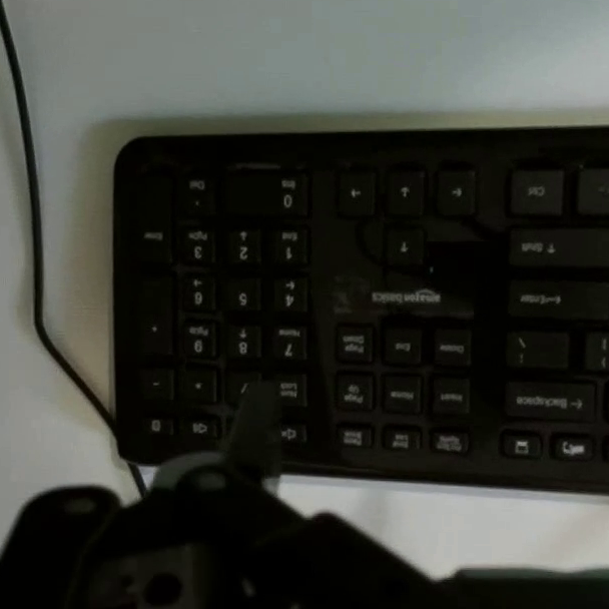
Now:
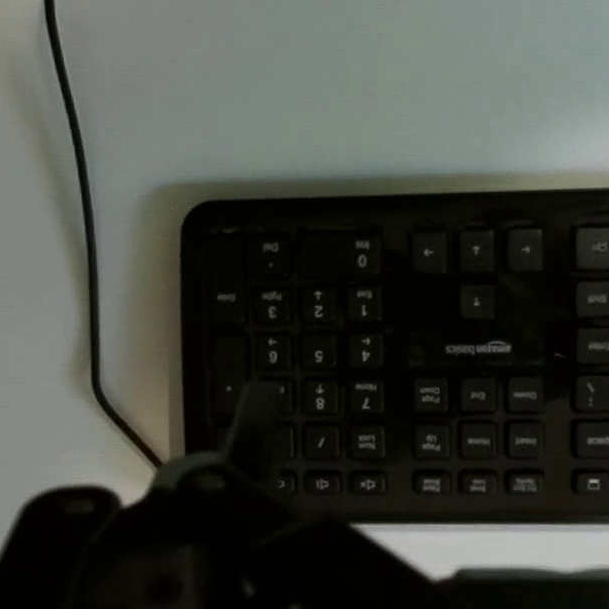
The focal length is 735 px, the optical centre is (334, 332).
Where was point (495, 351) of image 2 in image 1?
[423, 300]
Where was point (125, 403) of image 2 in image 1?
[67, 340]
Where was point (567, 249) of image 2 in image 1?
[502, 194]
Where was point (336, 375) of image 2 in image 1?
[259, 319]
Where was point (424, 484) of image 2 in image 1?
[345, 436]
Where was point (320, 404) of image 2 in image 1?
[243, 348]
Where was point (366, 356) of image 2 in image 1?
[289, 300]
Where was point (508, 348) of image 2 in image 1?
[437, 297]
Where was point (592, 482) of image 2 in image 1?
[520, 444]
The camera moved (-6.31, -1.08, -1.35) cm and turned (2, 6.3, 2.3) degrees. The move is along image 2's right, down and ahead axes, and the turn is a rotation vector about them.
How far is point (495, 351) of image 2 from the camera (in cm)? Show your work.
Same point in image 1: (423, 300)
Lens distortion: small
With the camera's turn undone = (423, 300) rotated by (-2, -6.3, -2.3) degrees = (341, 324)
Disparity in x = 341 - 495 = -154 px
Pixels from centre = 341 - 334 = 7 px
Depth = (focal length * move right - pixels from centre * move ahead) / disparity = (735 * (-6.31) - 7 * (-1.35)) / (-154) = (-4637.85 - (-9.45)) / (-154) = -4628.4 / (-154) = 30.1 cm
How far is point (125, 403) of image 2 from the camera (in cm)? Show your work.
Same point in image 1: (67, 340)
Lens distortion: small
With the camera's turn undone = (67, 340) rotated by (-2, -6.3, -2.3) degrees = (-28, 380)
Disparity in x = -28 - 125 = -153 px
Pixels from centre = -28 - 334 = -362 px
Depth = (focal length * move right - pixels from centre * move ahead) / disparity = (735 * (-6.31) - (-362) * (-1.35)) / (-153) = (-4637.85 - 488.7) / (-153) = -5126.55 / (-153) = 33.5 cm
